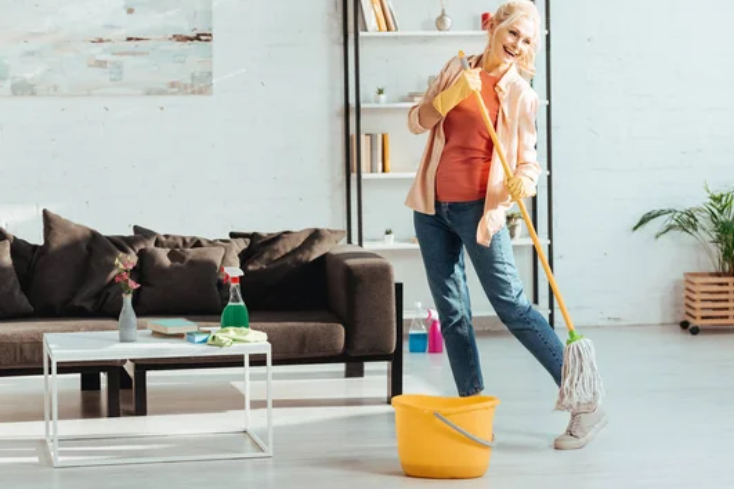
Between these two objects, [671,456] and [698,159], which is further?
[698,159]

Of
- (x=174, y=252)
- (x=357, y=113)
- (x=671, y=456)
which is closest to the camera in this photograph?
(x=671, y=456)

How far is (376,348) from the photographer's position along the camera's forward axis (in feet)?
25.0

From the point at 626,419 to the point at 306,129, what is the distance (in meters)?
4.05

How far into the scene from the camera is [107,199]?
419 inches

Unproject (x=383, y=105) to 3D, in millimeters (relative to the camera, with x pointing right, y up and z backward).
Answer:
(91, 759, -10548)

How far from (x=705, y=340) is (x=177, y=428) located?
404 centimetres

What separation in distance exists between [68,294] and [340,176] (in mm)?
3167

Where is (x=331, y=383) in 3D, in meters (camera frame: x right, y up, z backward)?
(-0.16, -0.62, -8.56)

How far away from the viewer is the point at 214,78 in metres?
10.7

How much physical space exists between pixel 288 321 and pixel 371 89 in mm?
3531

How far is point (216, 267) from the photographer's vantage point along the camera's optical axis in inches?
319

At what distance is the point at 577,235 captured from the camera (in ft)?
36.9

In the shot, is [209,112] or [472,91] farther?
[209,112]

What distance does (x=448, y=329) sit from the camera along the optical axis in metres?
6.77

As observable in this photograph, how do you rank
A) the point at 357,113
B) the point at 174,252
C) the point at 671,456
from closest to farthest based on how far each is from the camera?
1. the point at 671,456
2. the point at 174,252
3. the point at 357,113

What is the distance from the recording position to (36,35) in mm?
10428

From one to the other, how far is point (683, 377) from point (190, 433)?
261cm

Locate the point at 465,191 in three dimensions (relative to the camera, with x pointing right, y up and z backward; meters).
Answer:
(0.33, 0.18, -6.55)

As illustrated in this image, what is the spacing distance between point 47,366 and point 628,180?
5119mm

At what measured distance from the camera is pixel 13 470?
620 cm

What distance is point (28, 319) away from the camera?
25.7 feet

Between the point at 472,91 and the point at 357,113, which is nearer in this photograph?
the point at 472,91
